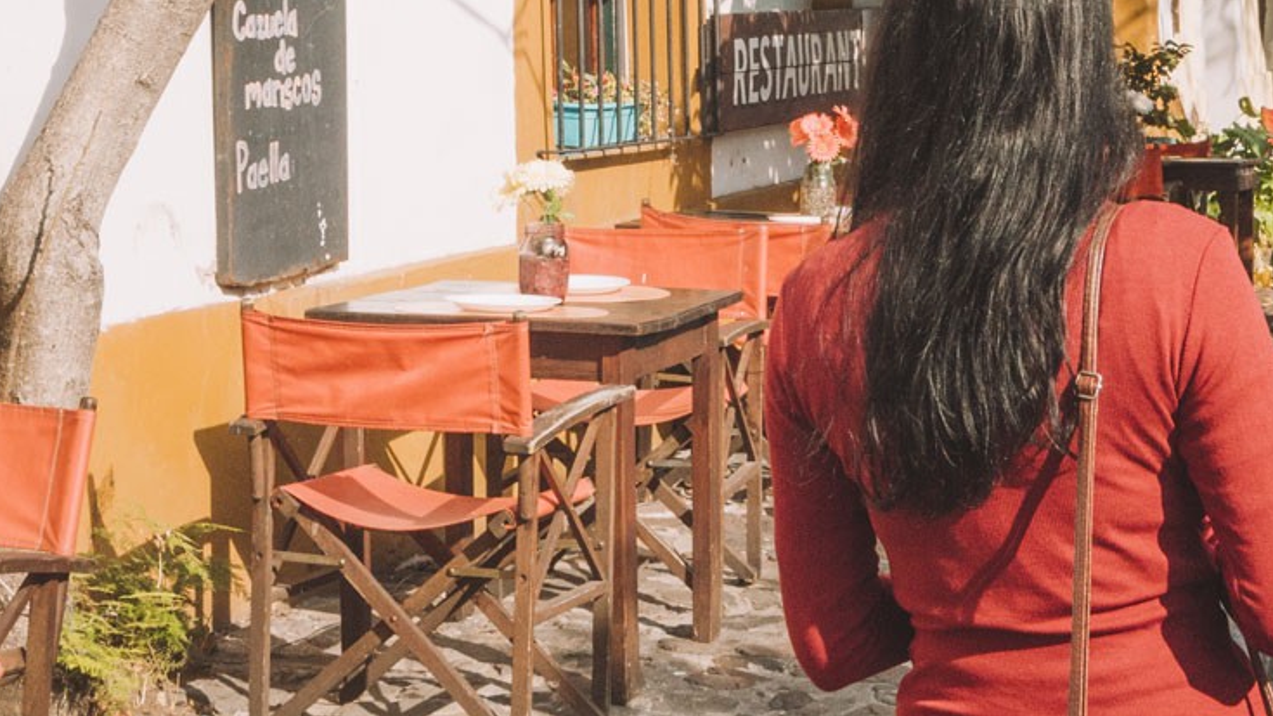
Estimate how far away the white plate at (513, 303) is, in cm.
630.9
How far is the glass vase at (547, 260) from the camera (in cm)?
640.6
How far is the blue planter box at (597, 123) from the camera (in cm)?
875.0
